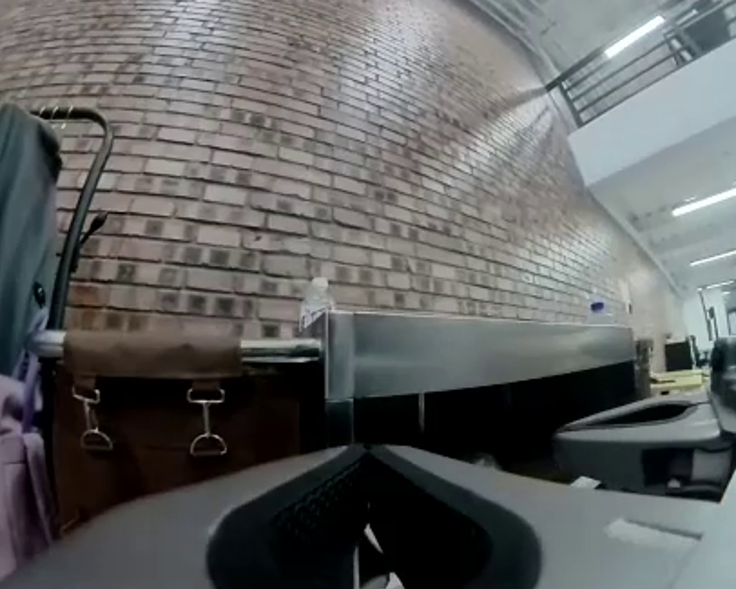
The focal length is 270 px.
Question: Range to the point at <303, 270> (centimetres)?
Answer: 72.6 centimetres

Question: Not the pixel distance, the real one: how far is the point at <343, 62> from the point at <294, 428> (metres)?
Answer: 1.406 metres

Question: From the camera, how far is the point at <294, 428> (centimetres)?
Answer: 23.6 centimetres

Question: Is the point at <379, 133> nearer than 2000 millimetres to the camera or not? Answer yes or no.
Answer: yes

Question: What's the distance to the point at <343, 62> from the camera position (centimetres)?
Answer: 102.5 centimetres

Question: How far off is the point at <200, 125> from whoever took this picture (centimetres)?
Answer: 68.2 centimetres

